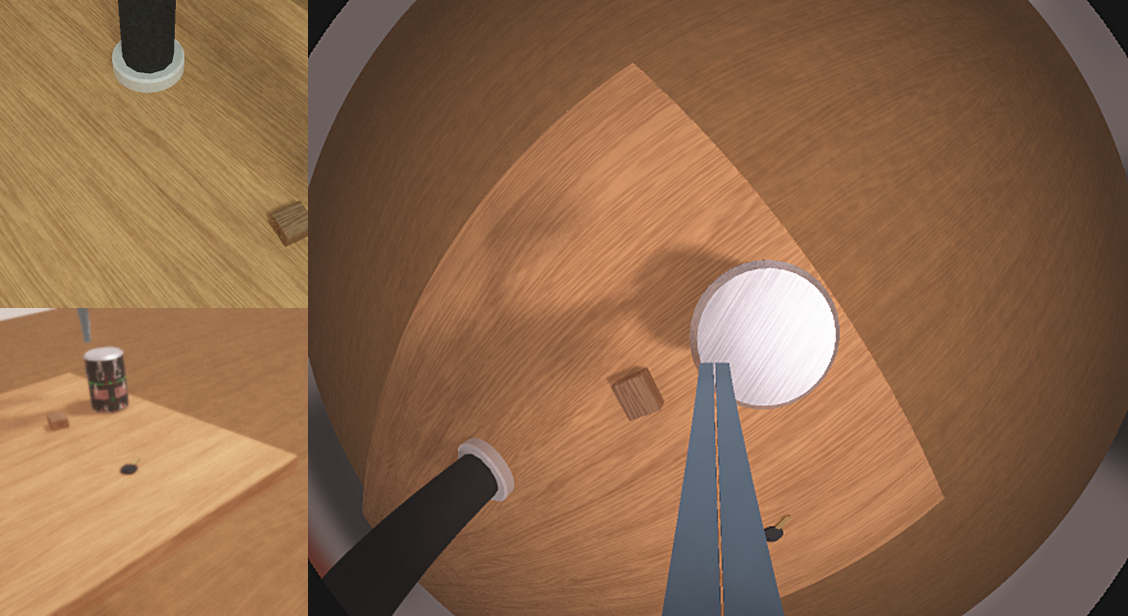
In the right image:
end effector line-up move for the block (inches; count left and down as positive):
[+2.5, +3.6]
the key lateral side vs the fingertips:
right
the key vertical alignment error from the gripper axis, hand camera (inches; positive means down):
+10.6
